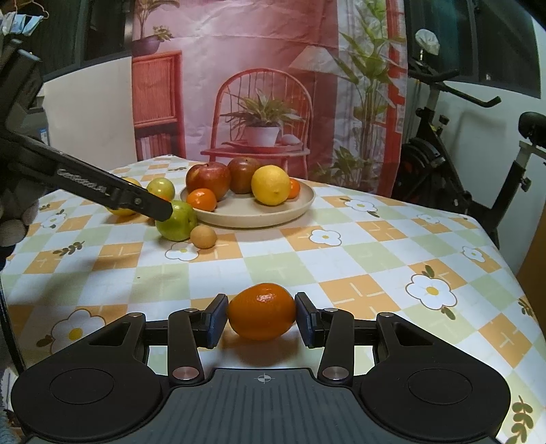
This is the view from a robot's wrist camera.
### Suppose a person claims the tangerine near (x=262, y=312) is closer to the lens than the yellow citrus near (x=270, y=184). Is that person wrong or right?
Right.

### Which of the tangerine near (x=262, y=312) or the darker apple near (x=241, y=167) sits with a smaller gap to the image's upper border?
The darker apple.

### Reading the image from its top edge downward, does the tangerine near (x=262, y=312) come after the red apple near (x=213, y=176)?
Yes.

### Someone says the yellow citrus is farther from the camera than the tangerine near (x=262, y=312). Are they right?
Yes.

